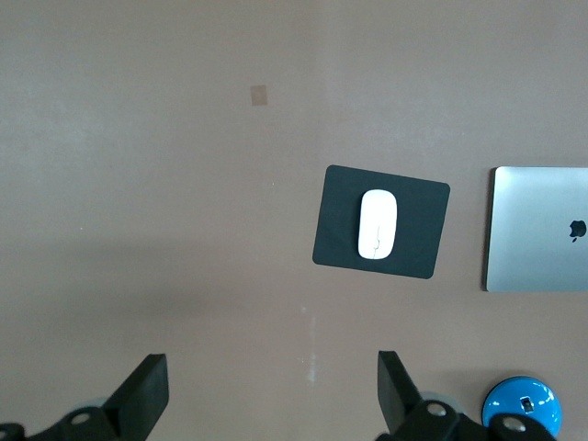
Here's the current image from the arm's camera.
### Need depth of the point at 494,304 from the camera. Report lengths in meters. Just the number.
0.612

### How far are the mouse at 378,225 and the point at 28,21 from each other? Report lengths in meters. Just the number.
0.600

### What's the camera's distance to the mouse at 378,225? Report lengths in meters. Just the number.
0.571

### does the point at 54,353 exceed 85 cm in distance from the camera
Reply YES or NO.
NO

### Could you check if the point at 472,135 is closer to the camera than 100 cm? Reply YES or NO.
YES

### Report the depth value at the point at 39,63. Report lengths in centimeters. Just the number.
52.2

